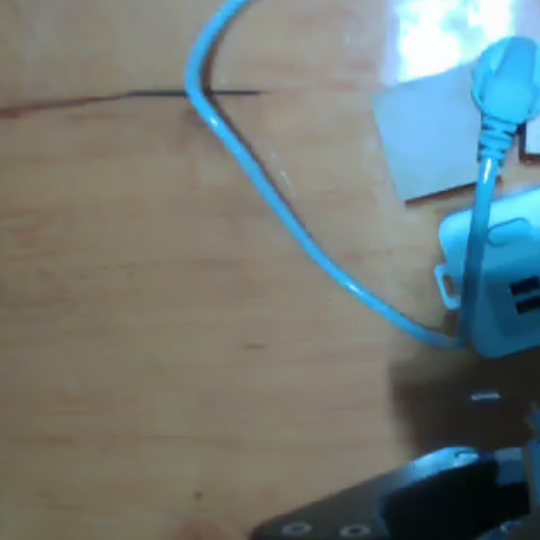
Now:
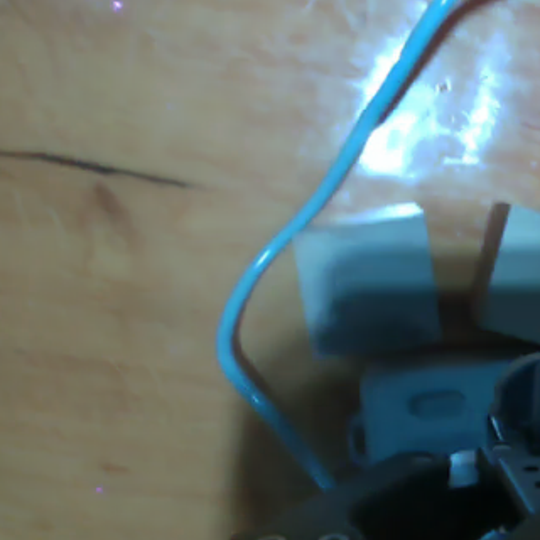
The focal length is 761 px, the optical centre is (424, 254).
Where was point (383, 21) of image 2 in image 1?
out of view
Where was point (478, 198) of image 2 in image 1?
hidden
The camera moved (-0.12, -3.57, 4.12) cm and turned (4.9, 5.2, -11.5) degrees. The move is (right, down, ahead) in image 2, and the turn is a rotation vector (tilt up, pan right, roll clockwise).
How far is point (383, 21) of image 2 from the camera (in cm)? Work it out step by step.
Same point in image 1: out of view, so can't triangulate
Depth ~ 31.6 cm
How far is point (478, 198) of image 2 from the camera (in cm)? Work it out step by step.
Same point in image 1: hidden, so can't triangulate
Depth ~ 32.5 cm
